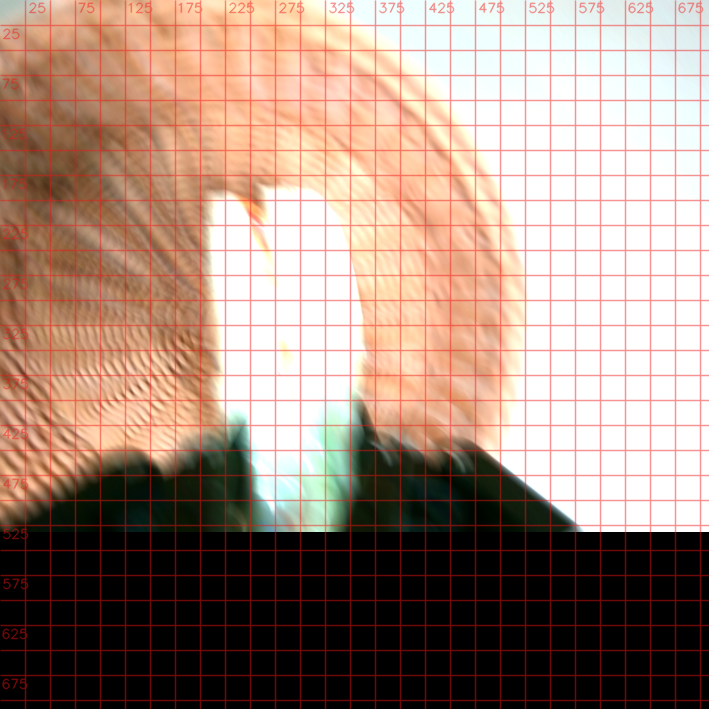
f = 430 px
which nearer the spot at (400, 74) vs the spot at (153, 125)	the spot at (400, 74)
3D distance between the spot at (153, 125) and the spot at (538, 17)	0.213 meters
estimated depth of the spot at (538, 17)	0.232 meters
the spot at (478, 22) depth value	0.231 meters
